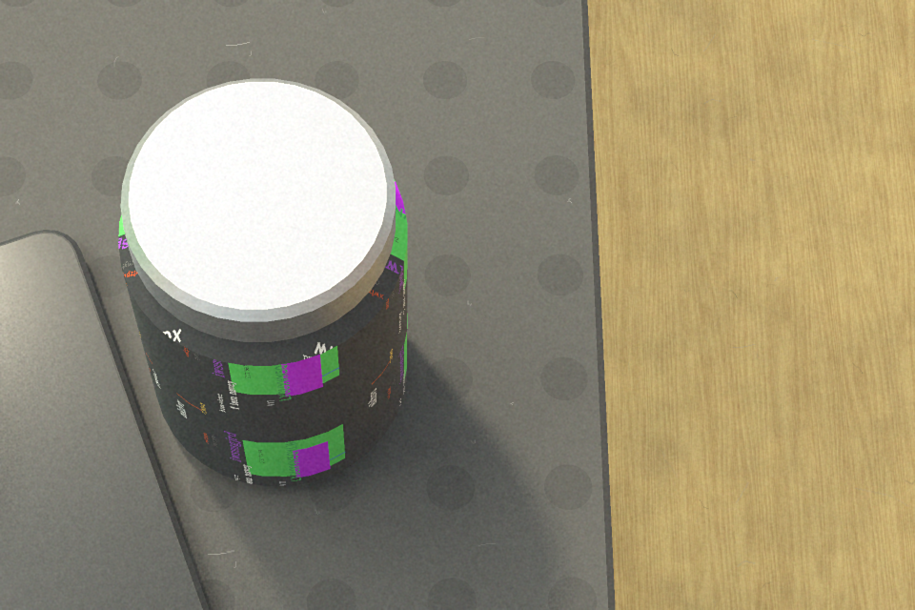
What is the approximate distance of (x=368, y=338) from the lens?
1.640 feet

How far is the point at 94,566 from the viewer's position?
1.791 ft

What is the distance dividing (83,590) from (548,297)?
145 mm

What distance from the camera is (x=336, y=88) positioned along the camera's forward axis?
0.614m

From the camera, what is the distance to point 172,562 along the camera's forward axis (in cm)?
54.7

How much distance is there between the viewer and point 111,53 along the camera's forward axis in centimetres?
61.8

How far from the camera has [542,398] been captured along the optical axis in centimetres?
57.6

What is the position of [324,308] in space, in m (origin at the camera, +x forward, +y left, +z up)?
(0.475, 0.029, -0.001)

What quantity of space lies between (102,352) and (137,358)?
12 mm

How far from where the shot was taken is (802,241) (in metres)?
1.597

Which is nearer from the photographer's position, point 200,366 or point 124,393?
point 200,366

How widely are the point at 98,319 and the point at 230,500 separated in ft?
0.196

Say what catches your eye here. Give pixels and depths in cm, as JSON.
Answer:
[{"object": "jar", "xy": [268, 279], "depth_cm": 47.4}]

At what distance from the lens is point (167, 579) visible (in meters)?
0.545

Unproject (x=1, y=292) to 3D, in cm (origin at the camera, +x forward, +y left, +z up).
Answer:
(57.7, 12.0, 0.3)

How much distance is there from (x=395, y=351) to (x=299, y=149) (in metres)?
0.065

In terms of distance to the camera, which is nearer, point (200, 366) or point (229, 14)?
point (200, 366)
